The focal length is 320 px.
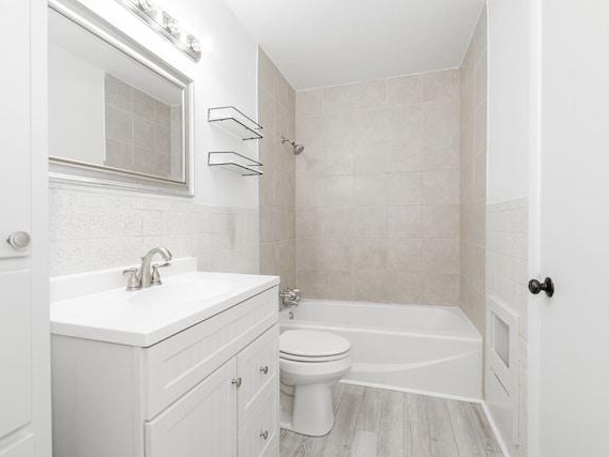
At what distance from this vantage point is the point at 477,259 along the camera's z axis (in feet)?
7.04

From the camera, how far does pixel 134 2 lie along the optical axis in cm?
127

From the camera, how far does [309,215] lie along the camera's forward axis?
10.2 feet

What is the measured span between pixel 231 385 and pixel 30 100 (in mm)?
906

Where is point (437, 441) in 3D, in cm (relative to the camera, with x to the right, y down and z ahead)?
(67, 108, 164)

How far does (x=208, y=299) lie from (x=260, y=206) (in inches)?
56.0

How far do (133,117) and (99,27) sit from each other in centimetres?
31

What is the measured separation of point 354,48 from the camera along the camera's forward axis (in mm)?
2428

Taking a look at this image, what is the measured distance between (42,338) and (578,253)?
141 cm

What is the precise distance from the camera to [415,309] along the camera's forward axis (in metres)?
2.78

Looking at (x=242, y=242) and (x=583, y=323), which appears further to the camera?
(x=242, y=242)

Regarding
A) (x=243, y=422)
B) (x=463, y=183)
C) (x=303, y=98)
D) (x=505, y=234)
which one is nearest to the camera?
(x=243, y=422)

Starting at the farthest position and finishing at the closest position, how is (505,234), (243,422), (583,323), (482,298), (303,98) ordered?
(303,98)
(482,298)
(505,234)
(243,422)
(583,323)

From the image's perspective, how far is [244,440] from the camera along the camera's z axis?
1118 millimetres

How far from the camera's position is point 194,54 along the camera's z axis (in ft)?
5.27

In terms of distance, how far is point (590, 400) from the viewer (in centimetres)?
91

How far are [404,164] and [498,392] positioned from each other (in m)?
1.83

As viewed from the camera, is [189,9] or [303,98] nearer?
[189,9]

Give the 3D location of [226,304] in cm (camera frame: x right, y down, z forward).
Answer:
(-24, 23, 100)

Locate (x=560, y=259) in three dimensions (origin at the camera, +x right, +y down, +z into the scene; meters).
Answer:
(0.86, 0.10, 1.09)

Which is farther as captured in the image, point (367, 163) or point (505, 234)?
point (367, 163)

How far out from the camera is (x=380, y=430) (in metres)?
1.72

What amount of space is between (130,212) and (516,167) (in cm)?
165
